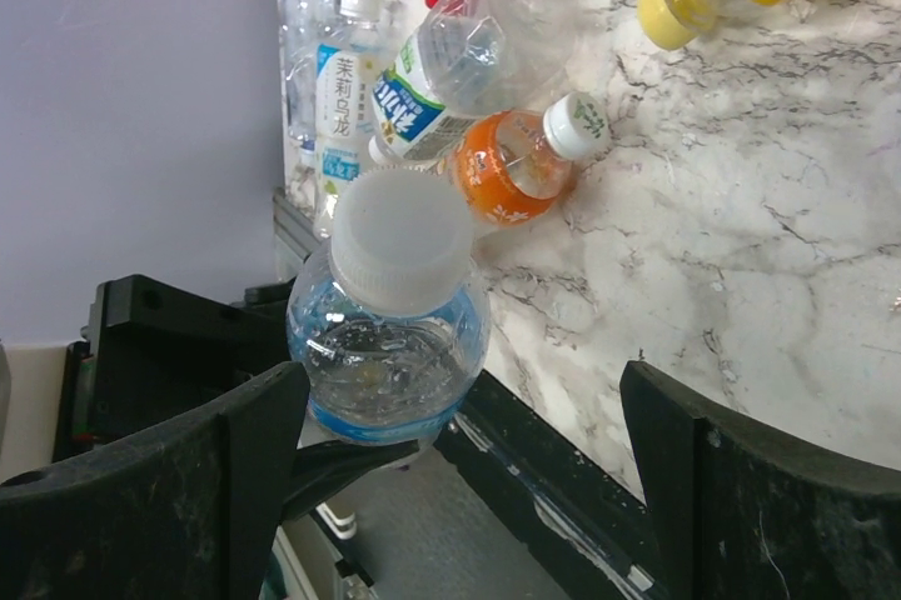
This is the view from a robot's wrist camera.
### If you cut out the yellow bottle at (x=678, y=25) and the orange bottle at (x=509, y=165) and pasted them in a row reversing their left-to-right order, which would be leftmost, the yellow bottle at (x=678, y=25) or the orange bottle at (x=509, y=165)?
the yellow bottle

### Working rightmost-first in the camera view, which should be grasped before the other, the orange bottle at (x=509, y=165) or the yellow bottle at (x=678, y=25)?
the yellow bottle

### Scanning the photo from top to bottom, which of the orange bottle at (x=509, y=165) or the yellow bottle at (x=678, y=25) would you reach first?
the yellow bottle

